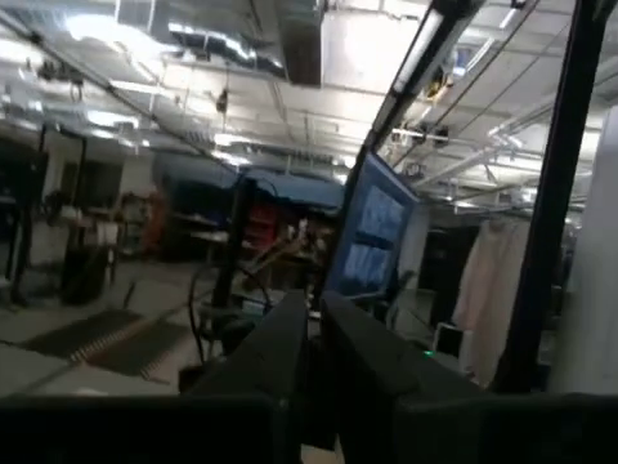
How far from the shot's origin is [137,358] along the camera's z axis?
9.644 ft

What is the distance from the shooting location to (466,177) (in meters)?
4.654

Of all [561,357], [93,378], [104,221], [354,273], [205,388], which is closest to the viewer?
[205,388]

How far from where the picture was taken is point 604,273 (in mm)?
3294

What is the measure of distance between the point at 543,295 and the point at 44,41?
13.888ft

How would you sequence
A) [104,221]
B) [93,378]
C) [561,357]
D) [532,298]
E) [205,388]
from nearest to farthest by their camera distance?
[205,388] → [532,298] → [93,378] → [561,357] → [104,221]

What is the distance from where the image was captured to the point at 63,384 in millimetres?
2345

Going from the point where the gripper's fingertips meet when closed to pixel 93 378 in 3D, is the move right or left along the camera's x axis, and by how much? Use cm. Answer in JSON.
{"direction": "left", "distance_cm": 136.5}

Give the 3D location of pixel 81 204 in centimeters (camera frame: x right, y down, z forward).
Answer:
(-244.3, -29.8, 428.8)

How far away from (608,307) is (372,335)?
151.66 inches

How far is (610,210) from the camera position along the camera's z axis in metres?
3.363

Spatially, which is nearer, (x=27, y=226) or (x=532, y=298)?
(x=532, y=298)

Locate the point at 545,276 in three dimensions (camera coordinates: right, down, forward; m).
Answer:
(0.336, 0.064, 0.620)

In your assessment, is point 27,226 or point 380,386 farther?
point 27,226

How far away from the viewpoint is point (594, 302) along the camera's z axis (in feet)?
10.826

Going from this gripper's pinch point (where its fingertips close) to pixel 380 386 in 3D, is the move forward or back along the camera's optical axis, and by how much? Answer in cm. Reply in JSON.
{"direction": "back", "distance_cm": 4.8}

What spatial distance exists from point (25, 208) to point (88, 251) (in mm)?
707

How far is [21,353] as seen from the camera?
2623 mm

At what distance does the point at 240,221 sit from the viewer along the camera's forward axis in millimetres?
1192

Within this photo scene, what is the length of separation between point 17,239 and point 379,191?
3.917m

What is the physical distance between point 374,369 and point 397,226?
141.0cm

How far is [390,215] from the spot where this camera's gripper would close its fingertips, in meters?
1.256

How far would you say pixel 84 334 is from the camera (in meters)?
3.162

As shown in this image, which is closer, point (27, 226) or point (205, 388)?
point (205, 388)

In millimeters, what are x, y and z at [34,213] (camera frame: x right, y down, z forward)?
(-2668, -182, 3827)

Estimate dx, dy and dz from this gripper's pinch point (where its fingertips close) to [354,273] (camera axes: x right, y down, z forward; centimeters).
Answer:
(12.2, 9.6, 105.9)

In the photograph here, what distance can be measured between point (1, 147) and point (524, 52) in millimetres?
4490
